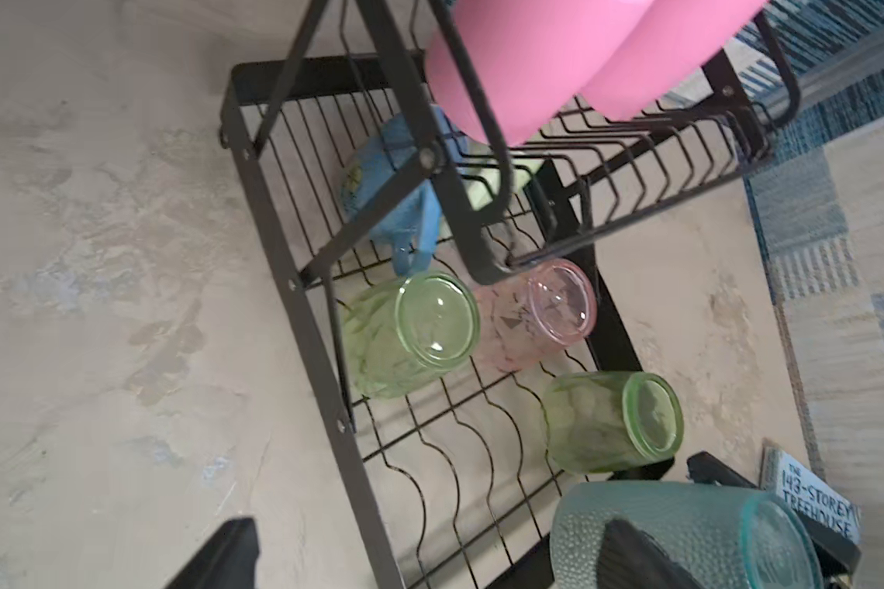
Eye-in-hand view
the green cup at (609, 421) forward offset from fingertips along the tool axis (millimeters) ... 249
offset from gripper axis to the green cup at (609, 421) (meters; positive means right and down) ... 0.141, 0.209
